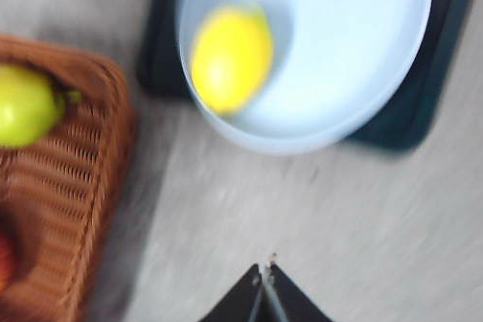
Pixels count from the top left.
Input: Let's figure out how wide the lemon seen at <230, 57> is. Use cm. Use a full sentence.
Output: The real-world width of the lemon seen at <230, 57> is close to 6.2 cm.
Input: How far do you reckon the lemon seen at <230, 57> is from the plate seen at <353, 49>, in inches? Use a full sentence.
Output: distance from the lemon seen at <230, 57> to the plate seen at <353, 49> is roughly 3.6 in
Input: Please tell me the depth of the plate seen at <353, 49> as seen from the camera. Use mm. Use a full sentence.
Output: In this image, the depth of the plate seen at <353, 49> is roughly 325 mm.
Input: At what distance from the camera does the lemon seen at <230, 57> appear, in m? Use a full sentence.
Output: The lemon seen at <230, 57> sits 0.313 m from the camera.
